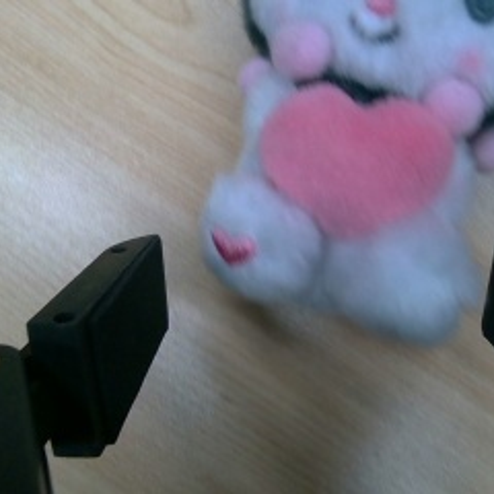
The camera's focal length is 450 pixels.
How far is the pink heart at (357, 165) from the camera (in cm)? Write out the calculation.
Real span ~ 3.0 cm
Edges: (262, 147), (444, 182)
Span in the image = sqrt((444 - 262)**2 + (182 - 147)**2) = 185 px
Distance = focal length * real span / span in the image = 450 * 3.0 / 185 = 7.3 cm
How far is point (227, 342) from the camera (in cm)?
12.4
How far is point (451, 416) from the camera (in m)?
0.124
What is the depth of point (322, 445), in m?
0.125
